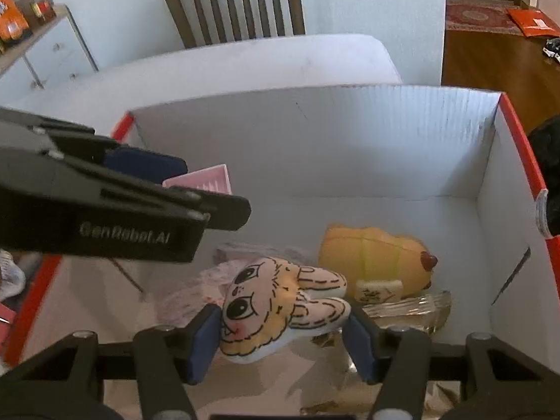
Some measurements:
Compute the real length of the yellow toy at column 385, row 268.
a: 0.041 m b: 0.075 m

b

Width across the yellow toy at column 385, row 268, please.
a: 0.046 m b: 0.100 m

a

Find the real distance, not the image one, between the tan bunny plush at column 279, row 302 and the yellow toy at column 385, row 268.
a: 0.113 m b: 0.449 m c: 0.226 m d: 0.057 m

a

